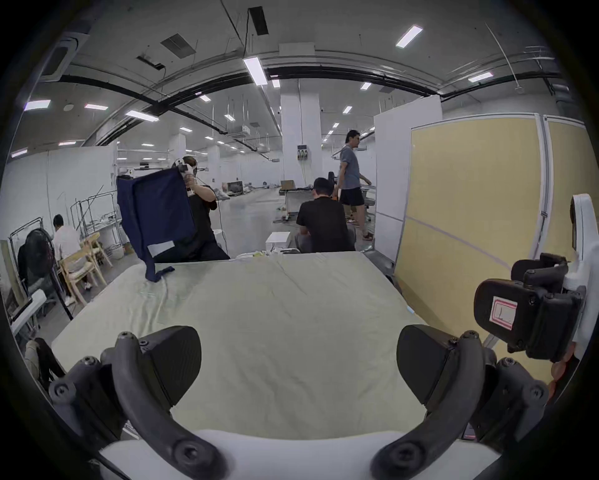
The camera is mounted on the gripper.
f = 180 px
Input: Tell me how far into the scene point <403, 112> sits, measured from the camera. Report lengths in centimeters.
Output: In this image, the depth of point <403, 112> is roughly 124.8cm.
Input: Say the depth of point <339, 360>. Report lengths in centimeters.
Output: Measured from the camera, point <339, 360> is 47.3cm away.
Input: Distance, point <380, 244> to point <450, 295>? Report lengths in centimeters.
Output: The distance from point <380, 244> to point <450, 295> is 139.7cm.
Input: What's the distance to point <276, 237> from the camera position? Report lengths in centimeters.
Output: Measured from the camera, point <276, 237> is 269.2cm away.
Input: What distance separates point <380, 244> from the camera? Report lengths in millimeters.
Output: The distance between the lens and point <380, 244> is 2104mm.
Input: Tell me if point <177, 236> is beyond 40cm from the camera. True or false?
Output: true
